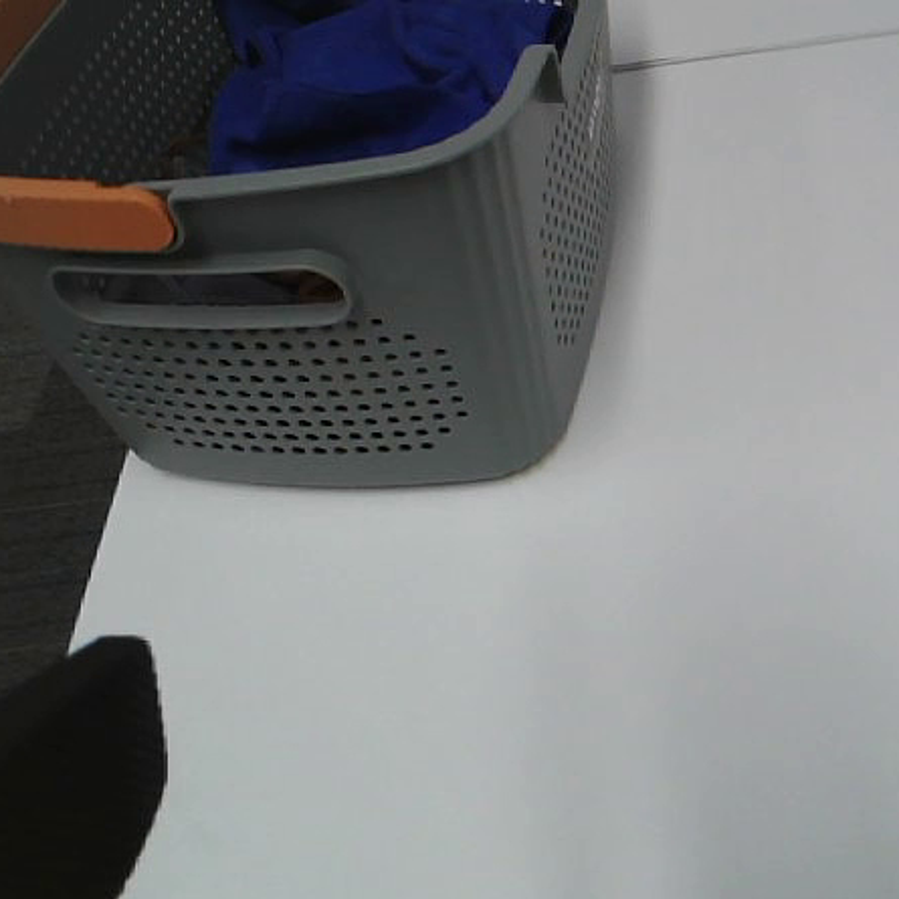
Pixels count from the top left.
- The orange handle at column 33, row 201 is on the left or the right of the end effector? Return JSON.
- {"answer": "left"}
- The grey perforated basket at column 376, row 346 is on the left or the right of the end effector? Return JSON.
- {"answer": "left"}
- What's the vertical misalignment between the gripper heading and the orange handle at column 33, row 201, seen in the wrist cam? Give it in millimeters. Return JSON. Count down as positive.
- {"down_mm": -26}
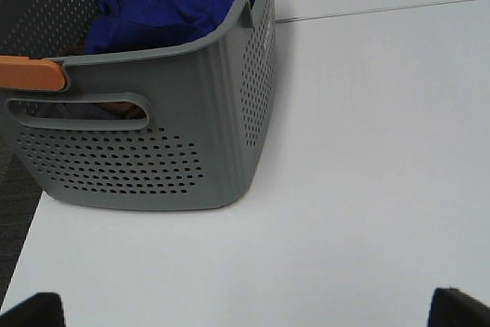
- The grey perforated basket at column 156, row 139 is on the left or the right of the end effector? Return JSON.
- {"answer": "left"}
- The orange strip at column 6, row 70 is on the left or the right of the end effector? Return JSON.
- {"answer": "left"}
- What's the vertical misalignment between the gripper heading and the orange strip at column 6, row 70, seen in the wrist cam? Give it in millimeters. Return JSON. Use signs: + is down.
- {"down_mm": -43}
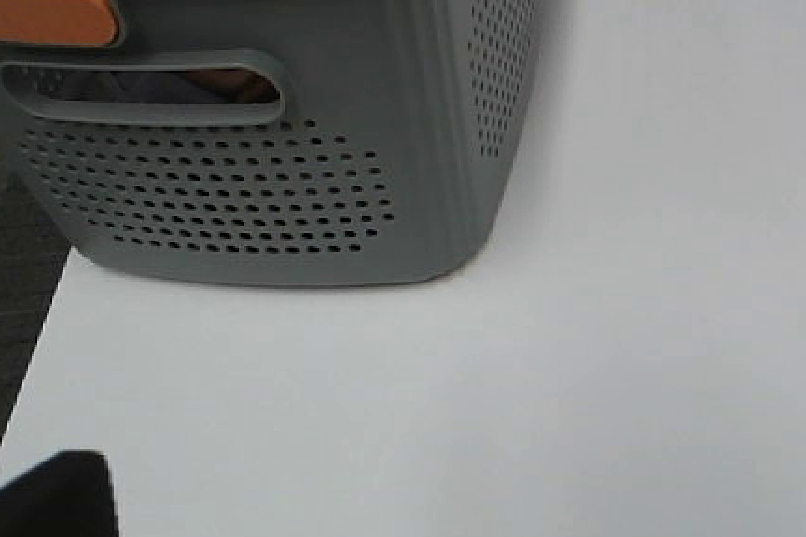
- The grey perforated basket at column 262, row 144 is on the left or the right of the end effector? Return JSON.
- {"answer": "left"}
